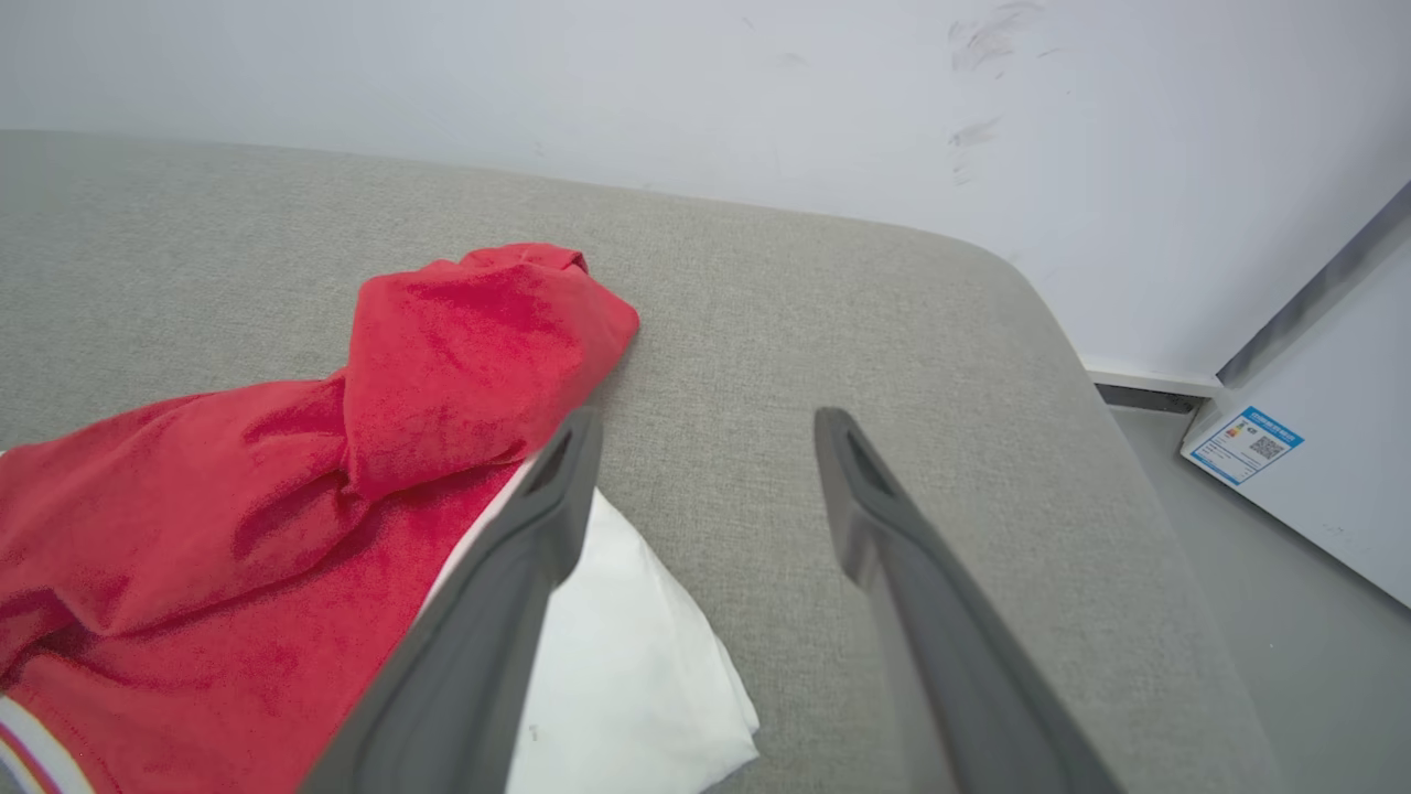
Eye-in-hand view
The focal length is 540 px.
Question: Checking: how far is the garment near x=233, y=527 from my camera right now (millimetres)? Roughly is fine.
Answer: 174 millimetres

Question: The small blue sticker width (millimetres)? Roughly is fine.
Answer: 94 millimetres

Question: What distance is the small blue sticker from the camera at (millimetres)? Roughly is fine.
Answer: 652 millimetres

